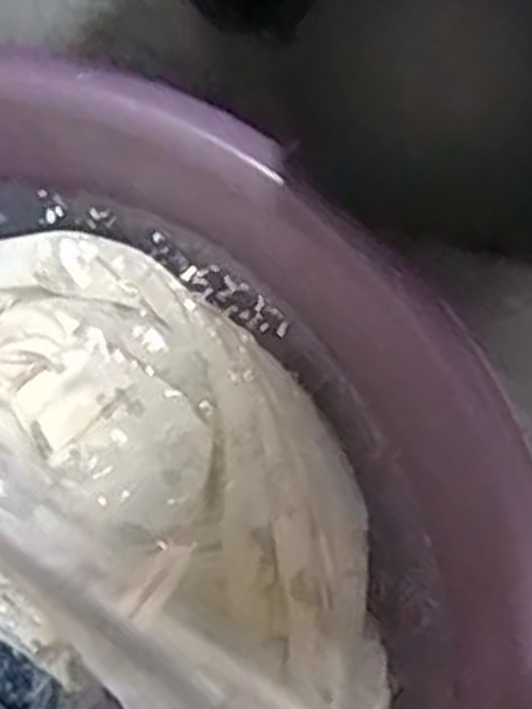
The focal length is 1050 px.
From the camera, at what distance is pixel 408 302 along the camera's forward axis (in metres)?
0.456

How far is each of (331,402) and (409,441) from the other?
4.7 cm

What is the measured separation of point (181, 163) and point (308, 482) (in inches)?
6.69

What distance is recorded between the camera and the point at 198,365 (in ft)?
1.751

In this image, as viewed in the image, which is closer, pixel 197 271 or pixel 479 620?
pixel 479 620

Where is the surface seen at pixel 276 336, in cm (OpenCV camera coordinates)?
(0.5, -0.9, 53.4)

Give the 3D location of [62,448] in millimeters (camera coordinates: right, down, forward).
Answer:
(-102, 47, 526)

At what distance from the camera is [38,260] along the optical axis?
0.534 metres

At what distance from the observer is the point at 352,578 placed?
51.7 centimetres

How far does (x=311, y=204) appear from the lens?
0.463 metres

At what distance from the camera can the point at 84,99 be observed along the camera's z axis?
474 mm

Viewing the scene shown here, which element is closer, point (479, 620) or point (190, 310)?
point (479, 620)

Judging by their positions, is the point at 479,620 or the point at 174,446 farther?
the point at 174,446

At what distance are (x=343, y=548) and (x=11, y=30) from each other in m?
0.401

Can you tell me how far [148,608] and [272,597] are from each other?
0.135 meters

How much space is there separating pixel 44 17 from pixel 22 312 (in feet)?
0.817

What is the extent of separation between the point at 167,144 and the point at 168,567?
0.626 feet

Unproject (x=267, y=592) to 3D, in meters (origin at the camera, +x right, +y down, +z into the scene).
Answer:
(0.000, 0.115, 0.518)

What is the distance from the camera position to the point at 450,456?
48.4 centimetres

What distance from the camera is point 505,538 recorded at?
0.465 m

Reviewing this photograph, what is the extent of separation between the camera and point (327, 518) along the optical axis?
521 millimetres
